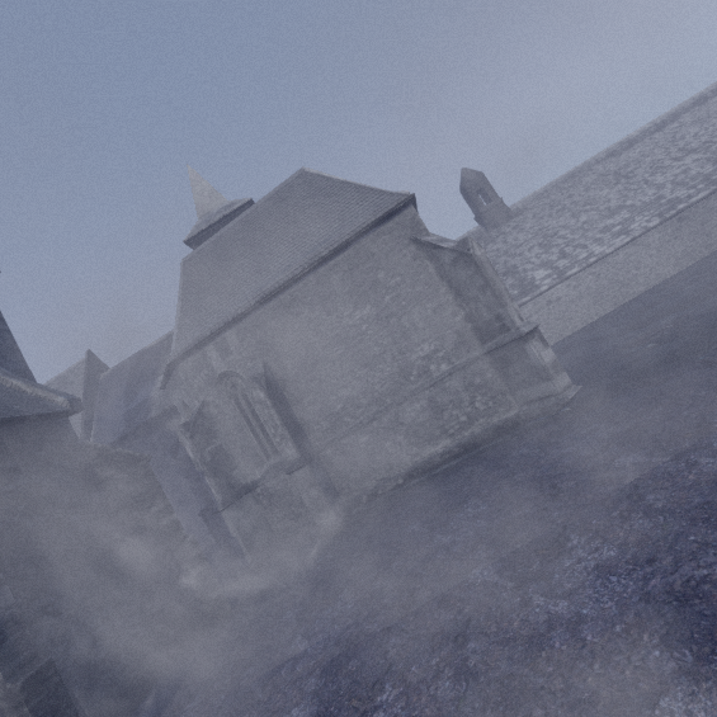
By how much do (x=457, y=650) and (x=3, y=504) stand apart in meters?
9.18

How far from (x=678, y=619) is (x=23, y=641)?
8.95 meters

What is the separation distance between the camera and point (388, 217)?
12719 mm

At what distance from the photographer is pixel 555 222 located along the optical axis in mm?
26552

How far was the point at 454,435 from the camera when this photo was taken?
1264cm

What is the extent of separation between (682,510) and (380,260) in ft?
31.7

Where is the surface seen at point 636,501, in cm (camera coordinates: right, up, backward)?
(405, -210, -612)

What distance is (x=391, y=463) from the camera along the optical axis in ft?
42.8

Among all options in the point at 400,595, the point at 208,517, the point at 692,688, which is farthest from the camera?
the point at 208,517

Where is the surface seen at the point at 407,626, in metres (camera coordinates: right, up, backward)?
(0.74, -4.07, -6.22)

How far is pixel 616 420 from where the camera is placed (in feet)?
30.0

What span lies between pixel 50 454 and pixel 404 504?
9.31m

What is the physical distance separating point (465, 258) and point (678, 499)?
7.70m

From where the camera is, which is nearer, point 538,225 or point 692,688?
point 692,688

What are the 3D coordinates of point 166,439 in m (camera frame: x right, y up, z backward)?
(-9.43, -3.97, -19.54)

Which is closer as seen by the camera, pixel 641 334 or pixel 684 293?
pixel 641 334

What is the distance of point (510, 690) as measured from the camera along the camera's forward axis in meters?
4.29

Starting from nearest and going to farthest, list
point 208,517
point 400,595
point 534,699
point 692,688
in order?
point 692,688 → point 534,699 → point 400,595 → point 208,517

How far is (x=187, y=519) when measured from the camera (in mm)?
19346

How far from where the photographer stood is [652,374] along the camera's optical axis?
1053cm

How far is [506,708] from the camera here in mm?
4126

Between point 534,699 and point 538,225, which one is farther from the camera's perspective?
point 538,225

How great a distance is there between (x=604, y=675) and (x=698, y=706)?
2.49 feet
